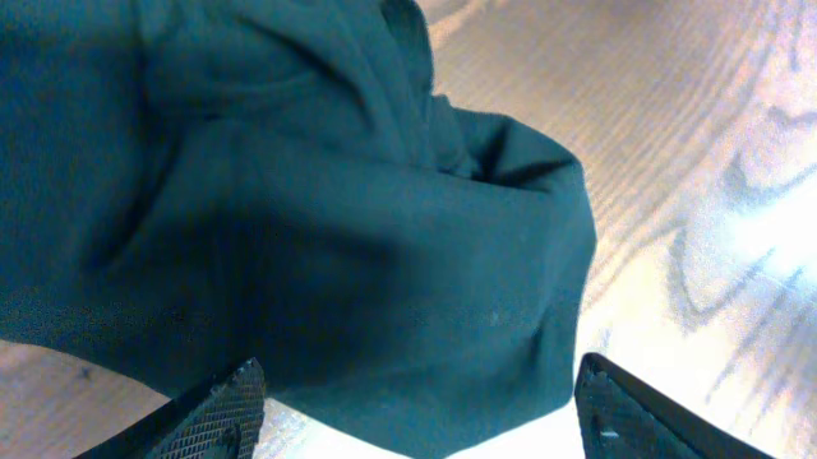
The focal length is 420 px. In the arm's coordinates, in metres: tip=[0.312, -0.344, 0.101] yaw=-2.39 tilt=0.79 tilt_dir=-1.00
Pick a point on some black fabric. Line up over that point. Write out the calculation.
Black fabric: pixel (324, 225)
Going straight down, the gripper lands at: (375, 372)
Gap right in the picture ≈ -0.023 m
Gap up in the picture ≈ 0.053 m
Picture right, in the arm's axes = (cos(yaw), sin(yaw)) = (cos(-2.39), sin(-2.39)) = (-0.731, -0.683)
Picture up, in the arm's axes = (-sin(yaw), cos(yaw)) = (0.683, -0.731)
Move = gap right * picture right + gap up * picture up = -0.023 * (-0.731, -0.683) + 0.053 * (0.683, -0.731) = (0.053, -0.023) m
Goal = tip + move = (0.312, -0.344) + (0.053, -0.023) = (0.365, -0.367) m
Distance to move = sqrt(0.053^2 + (-0.023)^2) = 0.058 m
Lined up before moving (within 0.02 m)? 0.058 >= 0.02, so no
